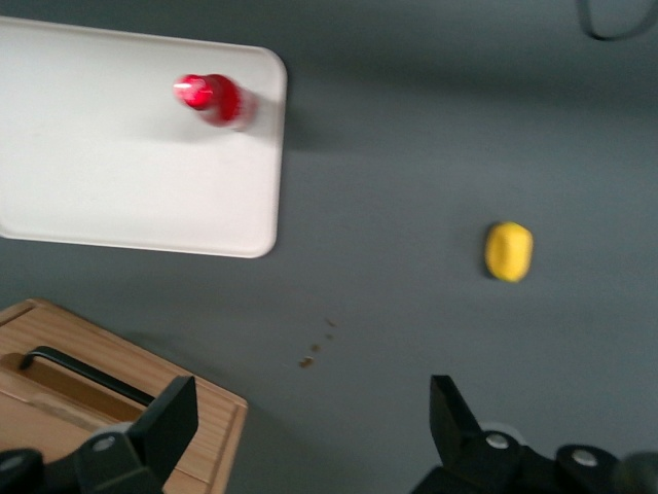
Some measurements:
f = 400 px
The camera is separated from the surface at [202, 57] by 48.3 cm.
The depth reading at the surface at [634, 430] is 65.4 cm.
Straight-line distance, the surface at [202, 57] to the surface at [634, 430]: 87.1 cm.
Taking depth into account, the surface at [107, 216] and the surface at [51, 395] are 22.6 cm apart.
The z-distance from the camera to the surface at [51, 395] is 41.8 cm.
